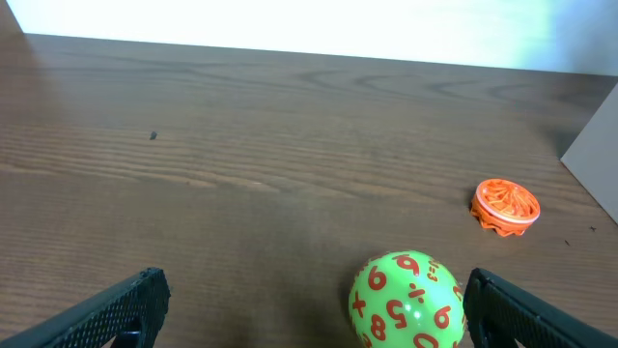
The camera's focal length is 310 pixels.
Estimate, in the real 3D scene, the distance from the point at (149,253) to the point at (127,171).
roughly 10.8cm
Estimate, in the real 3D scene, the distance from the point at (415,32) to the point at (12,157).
roughly 56.6cm
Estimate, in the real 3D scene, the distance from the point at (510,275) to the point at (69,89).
roughly 55.1cm
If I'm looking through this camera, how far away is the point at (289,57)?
roughly 53.5cm
